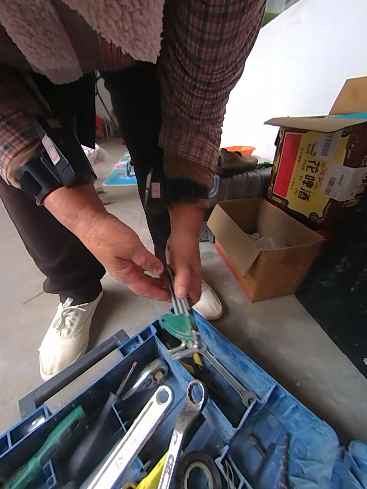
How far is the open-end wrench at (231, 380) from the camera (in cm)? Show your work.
Edge pixels: (200, 350), (252, 402)
True size across the line of sight ≈ 15.3 cm
Size in the image = √((252 − 200)² + (402 − 350)²) = 74 px
Focal length ≈ 190 px
Depth = focal length × true size / size in the image = 190 × 15.3 / 74 = 39.3 cm
